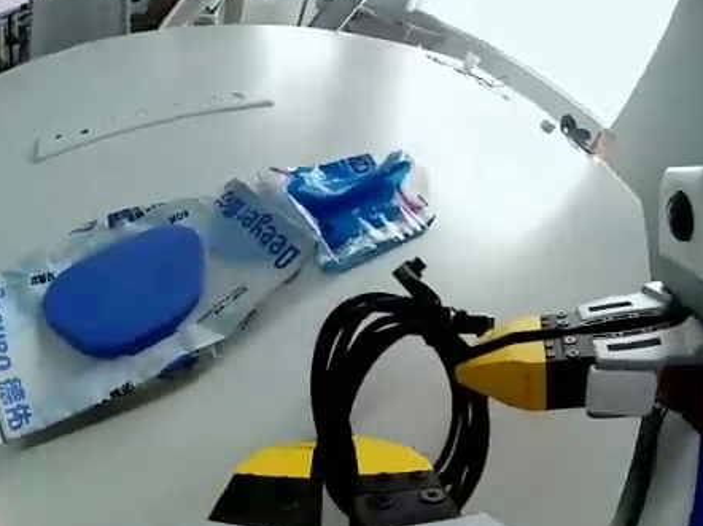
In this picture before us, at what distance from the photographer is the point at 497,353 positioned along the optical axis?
0.439ft

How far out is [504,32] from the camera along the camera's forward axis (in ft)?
5.72

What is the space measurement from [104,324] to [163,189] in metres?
0.13

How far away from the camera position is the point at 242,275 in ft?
0.61

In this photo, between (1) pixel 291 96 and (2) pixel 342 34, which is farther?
(2) pixel 342 34

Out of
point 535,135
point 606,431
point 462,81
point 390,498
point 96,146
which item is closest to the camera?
point 390,498

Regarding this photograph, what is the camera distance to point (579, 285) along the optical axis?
0.34 m

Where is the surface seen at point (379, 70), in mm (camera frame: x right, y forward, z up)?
(67, 672, 438)

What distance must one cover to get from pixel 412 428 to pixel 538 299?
19.8 cm

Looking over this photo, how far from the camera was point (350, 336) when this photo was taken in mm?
141

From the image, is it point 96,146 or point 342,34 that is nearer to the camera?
point 96,146

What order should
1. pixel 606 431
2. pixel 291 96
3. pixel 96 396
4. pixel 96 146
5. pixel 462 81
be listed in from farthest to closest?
1. pixel 462 81
2. pixel 291 96
3. pixel 96 146
4. pixel 606 431
5. pixel 96 396

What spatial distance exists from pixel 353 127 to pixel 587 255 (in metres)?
0.38

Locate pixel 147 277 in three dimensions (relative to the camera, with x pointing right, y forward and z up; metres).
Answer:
(-0.118, 0.168, -0.006)

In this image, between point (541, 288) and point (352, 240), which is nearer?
point (352, 240)

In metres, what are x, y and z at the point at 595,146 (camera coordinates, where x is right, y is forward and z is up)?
(1.102, 1.154, 0.549)

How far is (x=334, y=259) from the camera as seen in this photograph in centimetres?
22.4

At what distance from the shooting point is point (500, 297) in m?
0.27

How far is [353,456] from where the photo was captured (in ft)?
0.28

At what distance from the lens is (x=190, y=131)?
298 millimetres

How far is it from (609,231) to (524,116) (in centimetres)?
60.1

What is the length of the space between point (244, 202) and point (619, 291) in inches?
19.91

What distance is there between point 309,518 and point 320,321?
0.14 metres
